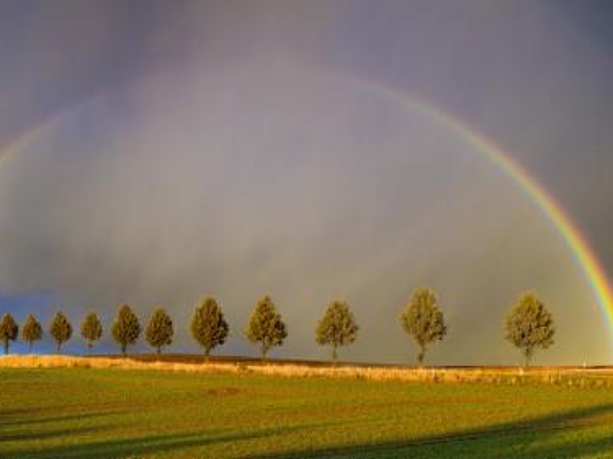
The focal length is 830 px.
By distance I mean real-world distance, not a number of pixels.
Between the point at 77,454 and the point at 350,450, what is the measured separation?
10.5 m

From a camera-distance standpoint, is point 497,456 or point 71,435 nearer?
point 497,456

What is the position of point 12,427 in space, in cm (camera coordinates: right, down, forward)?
(-1501, 1011, 4119)

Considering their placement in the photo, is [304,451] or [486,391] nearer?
[304,451]

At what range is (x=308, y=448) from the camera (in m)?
32.7

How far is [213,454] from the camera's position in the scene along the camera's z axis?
101ft

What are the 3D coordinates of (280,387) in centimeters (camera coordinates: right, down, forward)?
(-236, 1416, 7378)

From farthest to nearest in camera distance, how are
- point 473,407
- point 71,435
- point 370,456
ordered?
point 473,407 > point 71,435 > point 370,456

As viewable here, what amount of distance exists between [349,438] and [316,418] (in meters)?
9.29

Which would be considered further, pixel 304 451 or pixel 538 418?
pixel 538 418

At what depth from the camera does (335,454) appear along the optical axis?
30.8 metres

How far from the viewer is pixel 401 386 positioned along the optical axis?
78592 millimetres

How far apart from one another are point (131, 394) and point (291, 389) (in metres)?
14.7

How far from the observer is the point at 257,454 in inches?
1210

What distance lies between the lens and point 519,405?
5573 cm

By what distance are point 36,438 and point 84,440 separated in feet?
8.70

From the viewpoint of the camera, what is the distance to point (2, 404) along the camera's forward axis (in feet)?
179

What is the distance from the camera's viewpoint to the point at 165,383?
256ft

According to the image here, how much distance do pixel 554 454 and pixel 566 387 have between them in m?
48.8

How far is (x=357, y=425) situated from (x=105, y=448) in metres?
14.3

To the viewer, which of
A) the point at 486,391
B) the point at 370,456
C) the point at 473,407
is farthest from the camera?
the point at 486,391

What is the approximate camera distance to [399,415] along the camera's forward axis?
4789 cm

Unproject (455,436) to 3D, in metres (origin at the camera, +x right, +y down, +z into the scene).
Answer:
(6.59, 9.24, 37.39)
